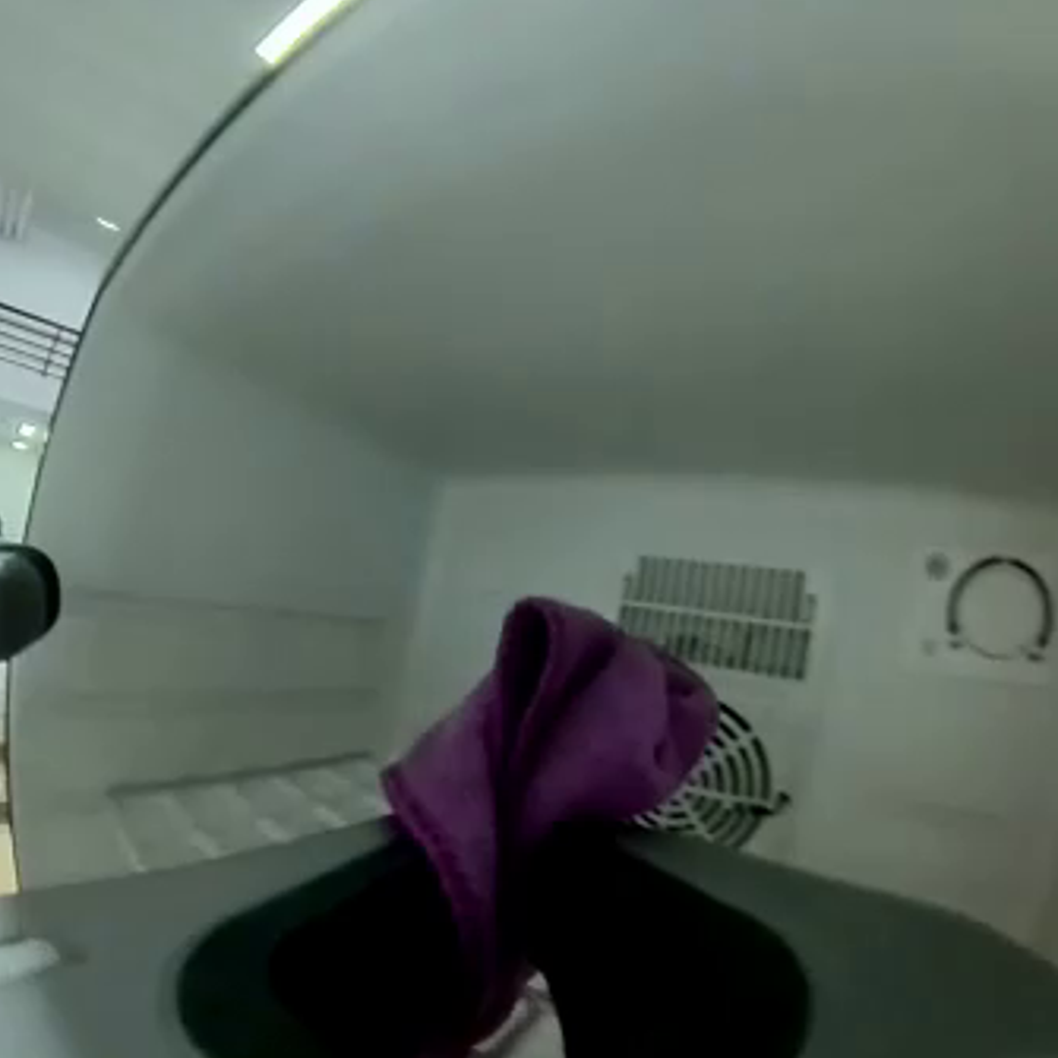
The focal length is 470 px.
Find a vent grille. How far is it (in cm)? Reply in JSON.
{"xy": [724, 617], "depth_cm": 18.5}
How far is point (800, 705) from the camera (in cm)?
16.3
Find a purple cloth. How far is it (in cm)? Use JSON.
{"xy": [582, 721], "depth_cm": 9.5}
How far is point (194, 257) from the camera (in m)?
0.112
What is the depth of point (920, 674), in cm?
14.0
